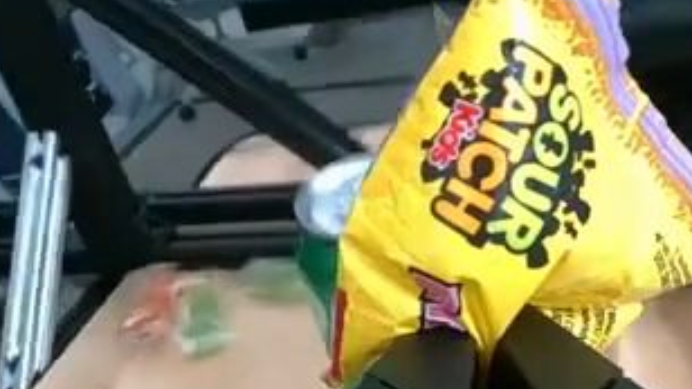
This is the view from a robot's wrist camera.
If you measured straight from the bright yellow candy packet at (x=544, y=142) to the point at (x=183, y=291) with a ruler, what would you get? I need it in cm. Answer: Approximately 39.9 centimeters.
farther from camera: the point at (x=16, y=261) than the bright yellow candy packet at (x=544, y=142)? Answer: yes
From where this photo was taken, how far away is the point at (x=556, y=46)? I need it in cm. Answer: Roughly 9.0 centimeters.
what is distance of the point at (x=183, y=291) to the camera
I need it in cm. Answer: The camera is 46.3 centimeters from the point at (x=183, y=291).
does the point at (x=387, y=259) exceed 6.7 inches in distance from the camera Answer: no
